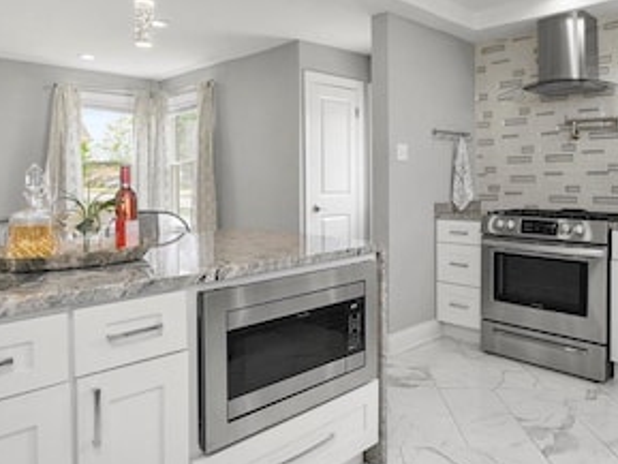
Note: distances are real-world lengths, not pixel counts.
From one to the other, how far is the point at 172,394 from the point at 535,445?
5.59 ft

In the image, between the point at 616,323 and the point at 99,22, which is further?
the point at 99,22

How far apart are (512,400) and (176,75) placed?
4988mm

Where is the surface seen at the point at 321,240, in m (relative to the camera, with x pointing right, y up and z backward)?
(0.05, -0.02, -2.10)

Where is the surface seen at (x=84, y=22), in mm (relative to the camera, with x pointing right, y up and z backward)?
(-1764, 1670, -3973)

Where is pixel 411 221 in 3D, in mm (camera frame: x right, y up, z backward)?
(731, 100, -3693)

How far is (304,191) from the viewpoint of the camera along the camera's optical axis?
466 centimetres

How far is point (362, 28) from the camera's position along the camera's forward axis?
4.14 meters

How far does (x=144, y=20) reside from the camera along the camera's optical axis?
2043 mm

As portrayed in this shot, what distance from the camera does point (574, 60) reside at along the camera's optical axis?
10.8ft

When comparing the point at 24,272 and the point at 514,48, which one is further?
the point at 514,48

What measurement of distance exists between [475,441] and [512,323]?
1198 mm

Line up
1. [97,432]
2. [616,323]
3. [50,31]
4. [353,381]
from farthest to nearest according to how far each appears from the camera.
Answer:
[50,31]
[616,323]
[353,381]
[97,432]

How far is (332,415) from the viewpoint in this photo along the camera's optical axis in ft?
6.46

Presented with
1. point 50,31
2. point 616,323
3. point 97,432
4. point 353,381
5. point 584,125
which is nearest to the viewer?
point 97,432

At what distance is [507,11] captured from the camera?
3.56 m

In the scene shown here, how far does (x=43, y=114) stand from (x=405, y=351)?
4524 mm

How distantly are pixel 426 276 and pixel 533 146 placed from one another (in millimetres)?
1285

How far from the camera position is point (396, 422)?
2612 millimetres

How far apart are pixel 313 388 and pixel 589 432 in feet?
4.79

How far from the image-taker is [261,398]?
1719 mm

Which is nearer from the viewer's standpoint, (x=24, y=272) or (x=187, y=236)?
(x=24, y=272)

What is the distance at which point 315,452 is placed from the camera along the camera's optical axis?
1.92 meters
